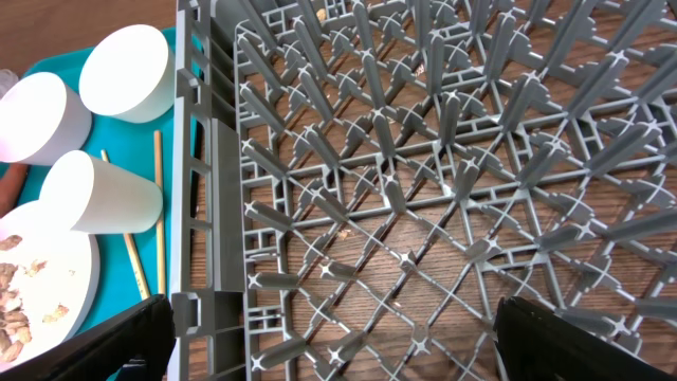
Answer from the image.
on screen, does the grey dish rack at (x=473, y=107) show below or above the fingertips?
above

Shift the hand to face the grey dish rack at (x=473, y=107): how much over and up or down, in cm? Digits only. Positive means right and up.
(12, 1)

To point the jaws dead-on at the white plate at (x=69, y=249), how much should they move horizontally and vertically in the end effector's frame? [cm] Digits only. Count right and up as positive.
(-30, -15)

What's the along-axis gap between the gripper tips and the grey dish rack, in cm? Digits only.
24

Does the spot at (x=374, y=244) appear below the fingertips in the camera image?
no

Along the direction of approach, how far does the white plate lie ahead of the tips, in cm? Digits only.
25

